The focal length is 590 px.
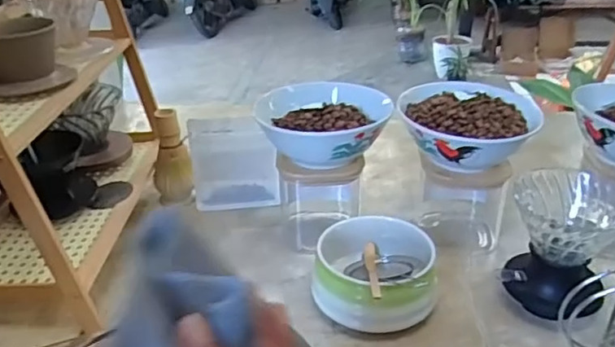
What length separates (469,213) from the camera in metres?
0.783

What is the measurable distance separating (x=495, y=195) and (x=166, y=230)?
421 millimetres

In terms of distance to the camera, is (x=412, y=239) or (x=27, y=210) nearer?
(x=27, y=210)

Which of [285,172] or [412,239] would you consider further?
[285,172]

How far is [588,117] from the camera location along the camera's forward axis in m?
0.640

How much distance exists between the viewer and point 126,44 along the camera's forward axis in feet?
2.623

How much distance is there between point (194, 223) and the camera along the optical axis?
0.778 m

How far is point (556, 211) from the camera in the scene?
60.9cm

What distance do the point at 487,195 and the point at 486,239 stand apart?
0.187ft

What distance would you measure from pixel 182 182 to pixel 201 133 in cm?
9.1

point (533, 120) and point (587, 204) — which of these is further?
point (533, 120)

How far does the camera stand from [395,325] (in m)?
0.589

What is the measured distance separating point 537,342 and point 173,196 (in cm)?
49.5

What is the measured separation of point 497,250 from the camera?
0.725 meters

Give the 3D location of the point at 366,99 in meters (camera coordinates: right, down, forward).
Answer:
(0.071, -0.089, 0.714)

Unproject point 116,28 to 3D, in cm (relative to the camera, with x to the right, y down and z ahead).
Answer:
(-26.1, -19.8, 80.2)

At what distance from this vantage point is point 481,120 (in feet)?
2.098

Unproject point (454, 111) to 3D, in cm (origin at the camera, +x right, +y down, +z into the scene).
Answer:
(16.1, -6.8, 64.6)

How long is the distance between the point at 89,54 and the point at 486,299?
0.550 m

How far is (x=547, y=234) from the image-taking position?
56.0cm

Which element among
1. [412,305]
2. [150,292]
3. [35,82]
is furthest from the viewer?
[35,82]

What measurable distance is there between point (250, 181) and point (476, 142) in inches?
12.72

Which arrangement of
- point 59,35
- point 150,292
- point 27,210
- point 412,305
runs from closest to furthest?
1. point 150,292
2. point 27,210
3. point 412,305
4. point 59,35
